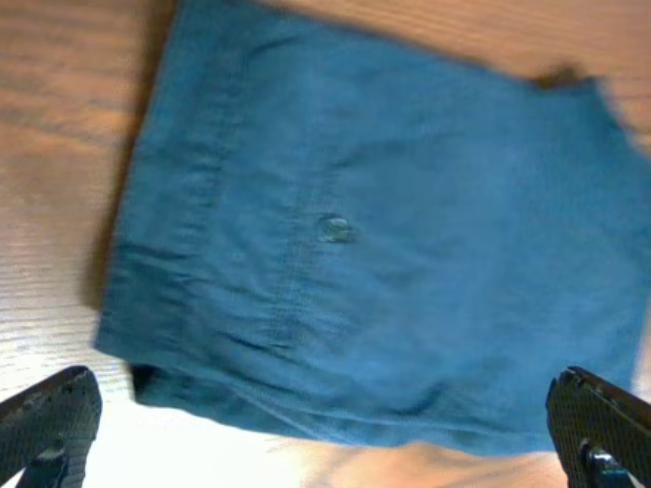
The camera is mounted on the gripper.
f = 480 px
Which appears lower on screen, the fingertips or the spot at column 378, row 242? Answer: the fingertips
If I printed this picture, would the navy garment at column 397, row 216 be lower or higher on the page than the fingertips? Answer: higher
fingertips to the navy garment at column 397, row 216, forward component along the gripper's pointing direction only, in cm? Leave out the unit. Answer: 21.0
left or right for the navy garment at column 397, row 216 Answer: right
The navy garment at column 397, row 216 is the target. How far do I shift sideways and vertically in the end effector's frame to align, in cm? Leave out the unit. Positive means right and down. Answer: (4.6, 5.9)
